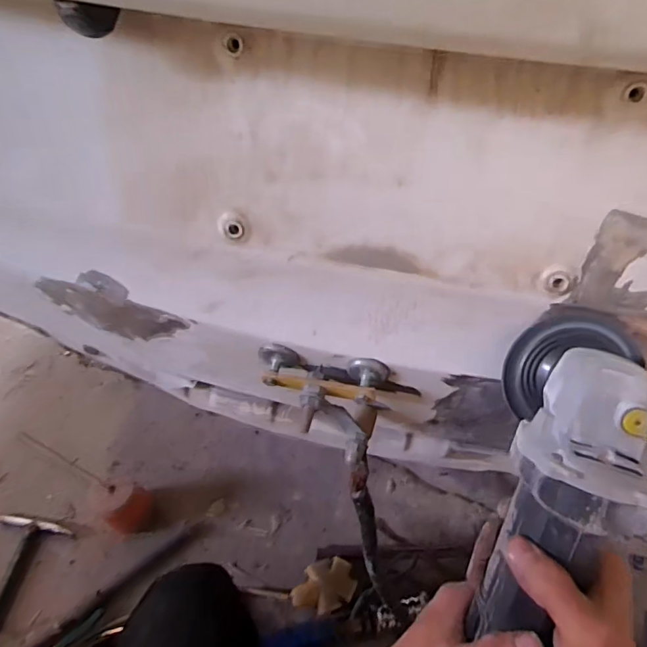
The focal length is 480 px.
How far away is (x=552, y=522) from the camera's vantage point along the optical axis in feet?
0.936

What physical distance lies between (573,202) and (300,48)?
0.188 m

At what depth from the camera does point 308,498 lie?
100.3 centimetres

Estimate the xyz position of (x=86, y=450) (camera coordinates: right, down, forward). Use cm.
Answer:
(-54.4, 29.1, 111.2)

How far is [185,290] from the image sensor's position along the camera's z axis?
39.8 centimetres

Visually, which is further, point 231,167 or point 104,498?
point 104,498

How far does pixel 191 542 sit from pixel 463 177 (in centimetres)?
90.5

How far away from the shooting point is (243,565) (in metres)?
0.930

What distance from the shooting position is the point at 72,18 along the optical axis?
10.13 inches

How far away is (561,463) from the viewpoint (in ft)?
0.876

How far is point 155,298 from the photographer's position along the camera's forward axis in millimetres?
414

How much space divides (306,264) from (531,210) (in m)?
0.153

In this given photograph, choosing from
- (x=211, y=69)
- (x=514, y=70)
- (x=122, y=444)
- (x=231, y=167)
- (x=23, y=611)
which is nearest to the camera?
(x=514, y=70)

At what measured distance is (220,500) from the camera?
3.328 feet

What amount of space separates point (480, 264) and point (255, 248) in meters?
0.159

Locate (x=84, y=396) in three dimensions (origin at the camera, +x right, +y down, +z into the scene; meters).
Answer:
(-0.586, 0.180, 1.187)

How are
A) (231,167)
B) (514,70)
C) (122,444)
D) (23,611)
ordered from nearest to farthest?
(514,70) → (231,167) → (23,611) → (122,444)

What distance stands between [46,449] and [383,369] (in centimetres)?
99.2

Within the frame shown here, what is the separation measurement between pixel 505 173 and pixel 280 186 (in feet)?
0.467

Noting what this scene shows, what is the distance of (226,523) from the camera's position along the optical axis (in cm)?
98.2

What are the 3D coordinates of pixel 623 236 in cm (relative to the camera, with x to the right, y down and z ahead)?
(18.9, -5.5, 30.4)

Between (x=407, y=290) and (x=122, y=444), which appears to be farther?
(x=122, y=444)

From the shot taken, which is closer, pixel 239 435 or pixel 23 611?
pixel 23 611
